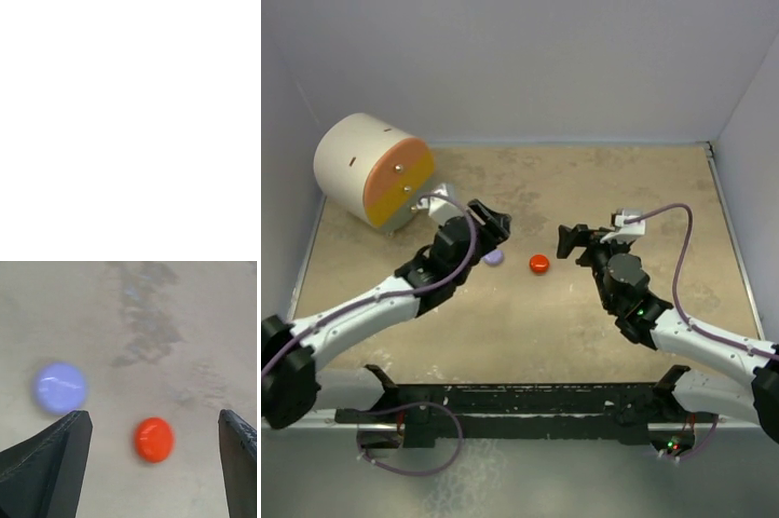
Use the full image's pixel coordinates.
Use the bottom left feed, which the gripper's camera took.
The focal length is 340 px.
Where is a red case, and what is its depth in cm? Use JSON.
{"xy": [155, 440], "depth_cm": 36.0}
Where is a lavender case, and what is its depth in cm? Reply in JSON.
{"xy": [59, 388], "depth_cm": 30.7}
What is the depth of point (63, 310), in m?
0.349
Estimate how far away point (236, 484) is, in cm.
11.2
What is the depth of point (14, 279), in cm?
32.2
